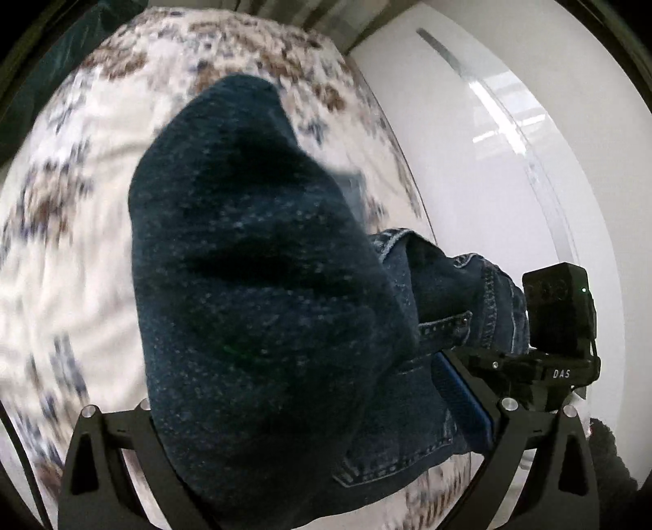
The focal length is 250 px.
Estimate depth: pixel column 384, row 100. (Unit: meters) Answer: 0.791
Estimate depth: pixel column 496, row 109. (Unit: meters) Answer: 0.481
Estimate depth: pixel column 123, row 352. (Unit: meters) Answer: 0.228
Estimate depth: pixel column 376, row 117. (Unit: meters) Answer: 0.726
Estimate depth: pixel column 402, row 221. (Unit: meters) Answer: 0.592
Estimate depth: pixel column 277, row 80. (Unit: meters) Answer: 0.517
